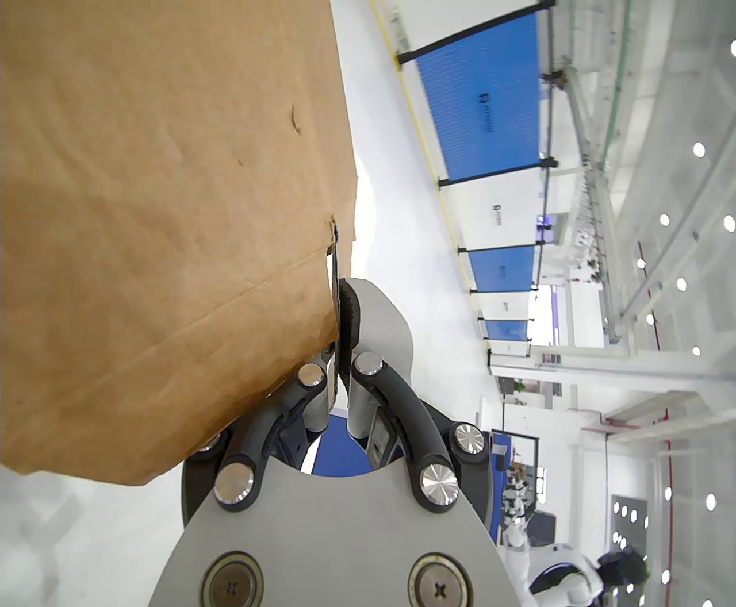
Checking: how far is the surface at (470,258) from my camera right now? Give it in feet. Answer in a sentence. -> The surface at (470,258) is at a depth of 13.6 ft.
Quick one: the surface at (361,45) or the surface at (598,158), which is farther out from the camera? Answer in a sentence. -> Between the surface at (598,158) and the surface at (361,45), the object deeper in the scene is the surface at (598,158).
Work out how far the surface at (424,268) is from the camera's viewpoint. Give it in feet. Answer in a sentence. -> The surface at (424,268) lies at roughly 8.4 ft from the camera.
Along the viewing direction, how far away is the surface at (606,110)? Give it in feet. Answer in a sentence. -> In camera coordinates, the surface at (606,110) has a depth of 12.4 ft.
quick q: the surface at (606,108) under 5.1 ft from the cam? True or false? -> false
What's the distance from my viewpoint to the surface at (635,208)? Give it in feet. Answer in a sentence. -> The range from the camera to the surface at (635,208) is 14.8 ft.
